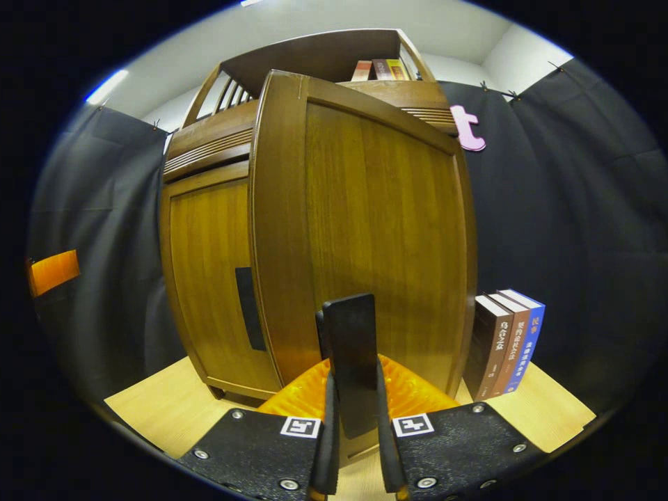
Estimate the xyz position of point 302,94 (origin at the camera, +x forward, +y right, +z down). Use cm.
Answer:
(14.7, -3.0, -15.3)

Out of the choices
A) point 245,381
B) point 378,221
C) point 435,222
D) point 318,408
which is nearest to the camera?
point 318,408

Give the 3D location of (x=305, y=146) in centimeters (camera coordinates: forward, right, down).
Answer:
(15.8, -2.3, -9.3)

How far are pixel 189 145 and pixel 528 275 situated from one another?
1262mm

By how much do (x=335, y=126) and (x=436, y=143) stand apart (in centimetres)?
15.8

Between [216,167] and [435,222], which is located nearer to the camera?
[435,222]

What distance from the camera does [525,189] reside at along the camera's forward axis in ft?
2.27

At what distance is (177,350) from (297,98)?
1.41 m

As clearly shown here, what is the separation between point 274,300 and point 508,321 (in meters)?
0.42

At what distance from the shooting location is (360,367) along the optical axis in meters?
0.12

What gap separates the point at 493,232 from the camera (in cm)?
73.5

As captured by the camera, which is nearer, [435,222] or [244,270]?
[435,222]

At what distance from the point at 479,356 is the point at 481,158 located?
882 millimetres

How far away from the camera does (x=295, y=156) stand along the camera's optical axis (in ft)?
0.49

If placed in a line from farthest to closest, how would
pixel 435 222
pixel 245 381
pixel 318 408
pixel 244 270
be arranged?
pixel 245 381, pixel 244 270, pixel 435 222, pixel 318 408

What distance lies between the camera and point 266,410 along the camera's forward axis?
7.5 cm

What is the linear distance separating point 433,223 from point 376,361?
19.1cm

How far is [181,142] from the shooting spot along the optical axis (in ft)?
1.22

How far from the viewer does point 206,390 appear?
47.0 centimetres

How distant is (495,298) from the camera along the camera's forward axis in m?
0.43

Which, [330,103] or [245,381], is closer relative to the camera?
[330,103]

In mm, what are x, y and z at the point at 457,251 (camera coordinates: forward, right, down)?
(272, 168, 1)

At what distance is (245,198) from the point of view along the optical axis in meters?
0.35
